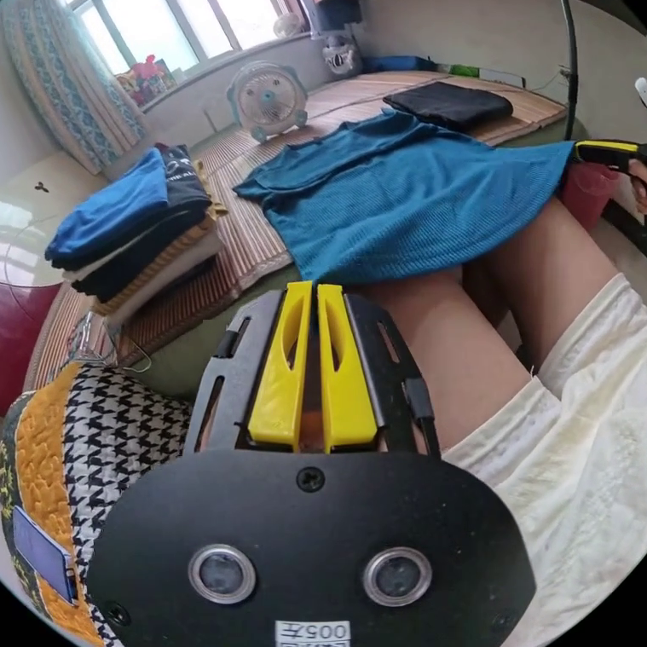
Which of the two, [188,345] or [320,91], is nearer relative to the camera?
[188,345]

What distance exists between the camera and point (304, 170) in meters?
0.587

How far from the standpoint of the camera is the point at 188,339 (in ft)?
1.479

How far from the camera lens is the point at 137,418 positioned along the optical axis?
331 mm

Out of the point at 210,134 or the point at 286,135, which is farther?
the point at 210,134

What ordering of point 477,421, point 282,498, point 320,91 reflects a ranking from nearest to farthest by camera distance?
point 282,498 < point 477,421 < point 320,91

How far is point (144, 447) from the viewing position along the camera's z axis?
0.313 m

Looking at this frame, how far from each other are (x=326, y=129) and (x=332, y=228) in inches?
24.16

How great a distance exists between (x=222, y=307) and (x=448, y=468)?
0.477 meters

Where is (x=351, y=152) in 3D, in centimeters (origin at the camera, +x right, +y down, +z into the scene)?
(8.5, -48.0, 56.9)

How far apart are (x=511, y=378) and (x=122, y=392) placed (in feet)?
1.918

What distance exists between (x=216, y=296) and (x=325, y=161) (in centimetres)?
47.6

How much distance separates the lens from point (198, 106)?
1237 mm

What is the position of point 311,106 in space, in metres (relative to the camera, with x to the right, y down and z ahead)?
(-0.058, -1.246, 1.029)

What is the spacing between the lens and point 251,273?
457 mm

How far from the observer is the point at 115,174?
4.173ft

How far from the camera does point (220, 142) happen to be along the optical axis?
116.2cm

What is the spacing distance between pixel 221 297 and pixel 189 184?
0.796ft

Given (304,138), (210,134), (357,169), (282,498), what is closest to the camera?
(282,498)

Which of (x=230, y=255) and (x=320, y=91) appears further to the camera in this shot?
(x=320, y=91)

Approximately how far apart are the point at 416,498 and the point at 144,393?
505mm

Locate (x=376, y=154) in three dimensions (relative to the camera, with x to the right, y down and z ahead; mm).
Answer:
(148, -448, 538)

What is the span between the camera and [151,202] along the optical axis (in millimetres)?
307
